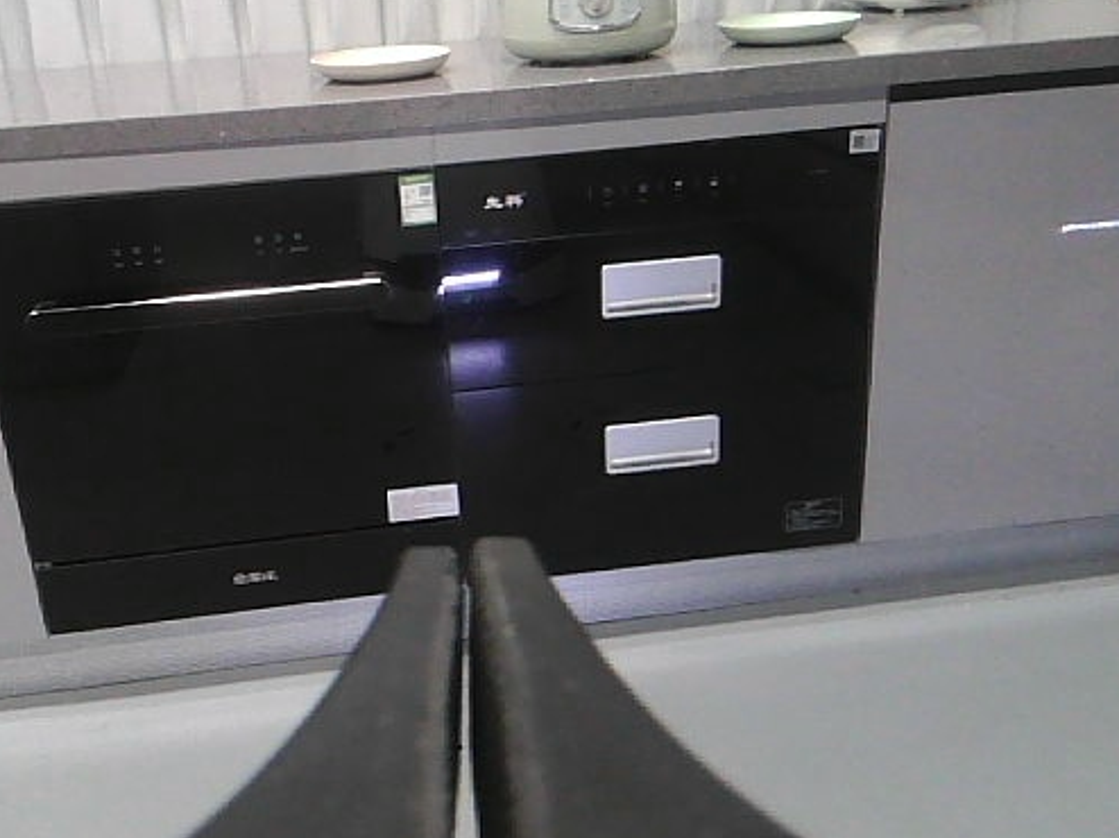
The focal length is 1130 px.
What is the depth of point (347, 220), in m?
1.49
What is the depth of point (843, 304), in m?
1.54
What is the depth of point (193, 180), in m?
1.45
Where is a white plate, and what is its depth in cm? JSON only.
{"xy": [379, 62], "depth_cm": 158.6}
